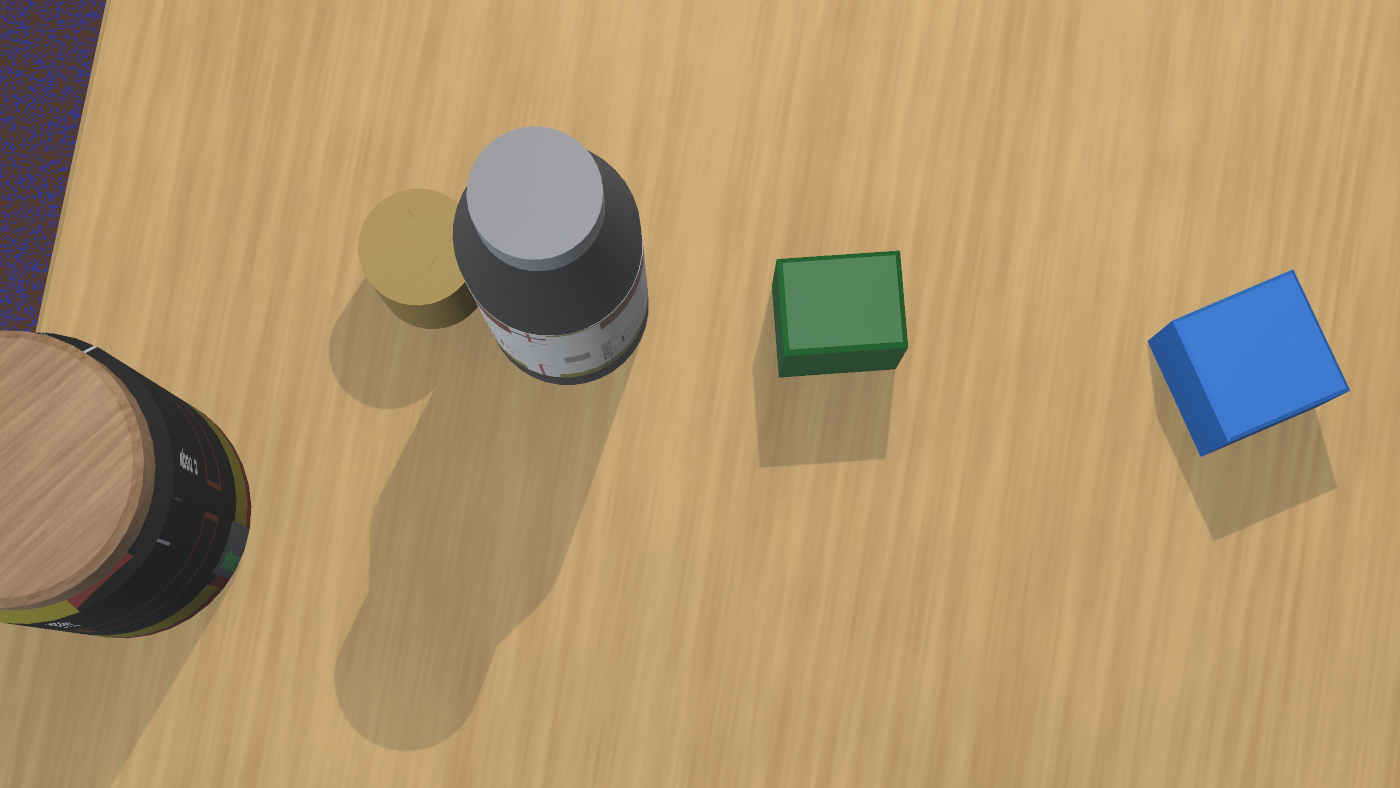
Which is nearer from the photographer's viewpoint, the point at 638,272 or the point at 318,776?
the point at 638,272

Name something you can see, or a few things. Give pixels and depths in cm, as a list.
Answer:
- block (839, 313): 59.9 cm

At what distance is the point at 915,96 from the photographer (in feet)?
2.129

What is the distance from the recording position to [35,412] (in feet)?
1.687

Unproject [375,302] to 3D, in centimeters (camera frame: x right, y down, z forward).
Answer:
(-9.1, -2.6, 64.0)

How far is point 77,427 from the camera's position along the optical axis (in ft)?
1.686

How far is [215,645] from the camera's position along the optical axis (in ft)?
2.056

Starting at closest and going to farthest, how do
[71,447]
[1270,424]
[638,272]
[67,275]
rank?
[71,447] < [638,272] < [1270,424] < [67,275]

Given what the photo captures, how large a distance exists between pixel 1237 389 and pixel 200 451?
26.8 centimetres

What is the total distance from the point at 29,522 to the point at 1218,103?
1.134 ft

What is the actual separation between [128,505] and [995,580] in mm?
241

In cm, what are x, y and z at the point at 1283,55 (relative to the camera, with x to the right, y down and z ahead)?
(16.6, -9.6, 65.1)

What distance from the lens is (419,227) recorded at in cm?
60.5

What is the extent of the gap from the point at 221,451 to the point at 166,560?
57 millimetres

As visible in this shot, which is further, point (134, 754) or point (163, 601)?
point (134, 754)

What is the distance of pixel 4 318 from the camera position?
133.9 centimetres

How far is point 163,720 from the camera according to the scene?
24.55 inches

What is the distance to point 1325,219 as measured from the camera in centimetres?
64.4
